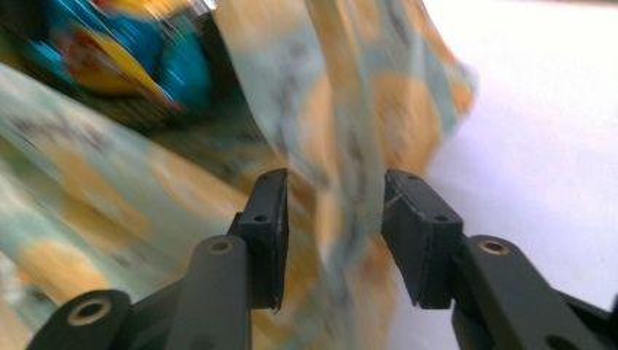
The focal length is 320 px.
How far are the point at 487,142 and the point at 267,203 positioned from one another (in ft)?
0.63

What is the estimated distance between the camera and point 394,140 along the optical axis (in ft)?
0.37

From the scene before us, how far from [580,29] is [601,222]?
0.699 feet

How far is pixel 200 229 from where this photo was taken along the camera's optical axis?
4.46 inches

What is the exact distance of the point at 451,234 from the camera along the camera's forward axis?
0.07 m

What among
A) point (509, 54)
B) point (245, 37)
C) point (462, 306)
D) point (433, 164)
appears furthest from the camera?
point (509, 54)

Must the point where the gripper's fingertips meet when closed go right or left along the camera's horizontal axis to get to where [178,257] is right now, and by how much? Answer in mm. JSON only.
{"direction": "left", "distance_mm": 56}

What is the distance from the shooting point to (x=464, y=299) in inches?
2.67

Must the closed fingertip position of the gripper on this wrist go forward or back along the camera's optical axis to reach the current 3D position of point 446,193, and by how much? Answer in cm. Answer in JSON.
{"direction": "forward", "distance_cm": 8.3}

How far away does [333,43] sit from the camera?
0.312ft

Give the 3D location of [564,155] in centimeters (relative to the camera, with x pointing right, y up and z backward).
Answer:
(16.3, 1.3, -19.8)

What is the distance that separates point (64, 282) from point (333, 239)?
3.25 inches

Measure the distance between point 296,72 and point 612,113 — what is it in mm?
245

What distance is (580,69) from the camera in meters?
0.25

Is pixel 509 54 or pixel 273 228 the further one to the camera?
pixel 509 54

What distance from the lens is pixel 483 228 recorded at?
0.580 feet

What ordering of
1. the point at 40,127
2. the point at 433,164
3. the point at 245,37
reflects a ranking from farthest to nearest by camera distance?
the point at 433,164, the point at 40,127, the point at 245,37

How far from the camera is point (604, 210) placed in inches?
6.76

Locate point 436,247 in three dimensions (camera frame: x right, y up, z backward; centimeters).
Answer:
(2.9, -1.6, -7.2)

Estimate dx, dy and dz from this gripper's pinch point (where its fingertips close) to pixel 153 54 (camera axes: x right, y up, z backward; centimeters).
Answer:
(-7.3, 5.9, -1.9)

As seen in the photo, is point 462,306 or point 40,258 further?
point 40,258

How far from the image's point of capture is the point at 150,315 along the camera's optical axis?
0.06 m

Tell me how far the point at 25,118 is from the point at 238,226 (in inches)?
3.98

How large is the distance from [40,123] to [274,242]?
0.10m

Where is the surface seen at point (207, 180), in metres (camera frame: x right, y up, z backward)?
(-0.038, -0.002, -0.121)

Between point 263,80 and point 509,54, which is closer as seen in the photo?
point 263,80

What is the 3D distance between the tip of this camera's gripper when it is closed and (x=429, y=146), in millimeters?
50
